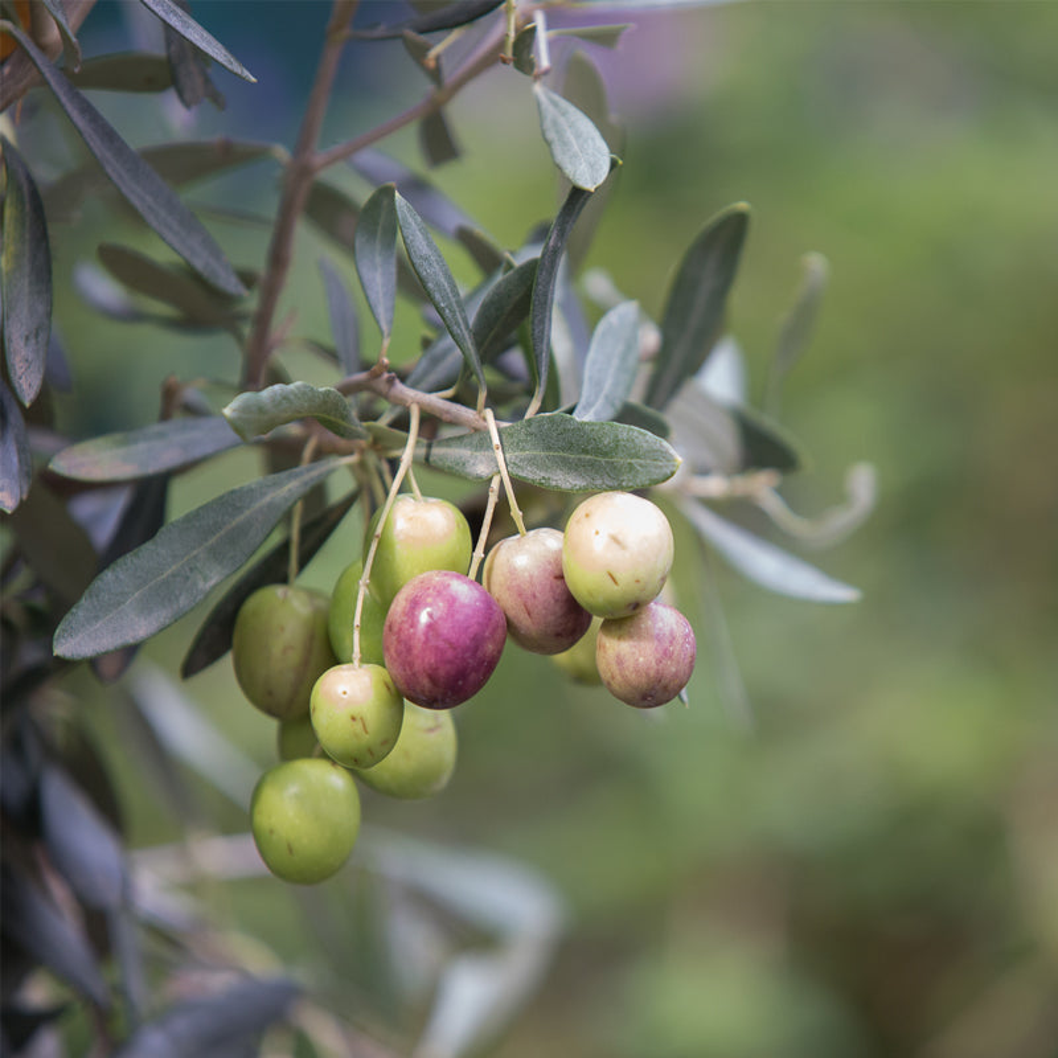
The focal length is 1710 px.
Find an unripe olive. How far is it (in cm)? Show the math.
Position in the image: (281, 648)
Endpoints: (274, 716), (288, 585)
Size in the image = √((288 - 274)² + (716 - 585)²) = 132 px
Physical size ≈ 2.2 cm
Distance = focal length × physical size / size in the image = 1710 × 2.2 / 132 = 28.5 cm
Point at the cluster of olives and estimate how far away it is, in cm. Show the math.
Position in the image: (442, 655)
Endpoints: (255, 790), (668, 532)
Size in the image = √((668 - 255)² + (790 - 532)²) = 487 px
Physical size ≈ 7.4 cm
Distance = focal length × physical size / size in the image = 1710 × 7.4 / 487 = 26.0 cm
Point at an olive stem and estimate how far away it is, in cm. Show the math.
Position in the image: (380, 527)
Endpoints: (353, 667), (417, 405)
Size in the image = √((417 - 353)² + (667 - 405)²) = 270 px
Physical size ≈ 4.2 cm
Distance = focal length × physical size / size in the image = 1710 × 4.2 / 270 = 26.6 cm
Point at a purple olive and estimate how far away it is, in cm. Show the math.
Position in the image: (442, 639)
Endpoints: (429, 708), (455, 573)
Size in the image = √((455 - 429)² + (708 - 573)²) = 137 px
Physical size ≈ 2.0 cm
Distance = focal length × physical size / size in the image = 1710 × 2.0 / 137 = 25.0 cm
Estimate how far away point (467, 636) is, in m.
0.25
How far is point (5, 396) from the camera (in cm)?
27.8
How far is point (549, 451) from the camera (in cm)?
25.9
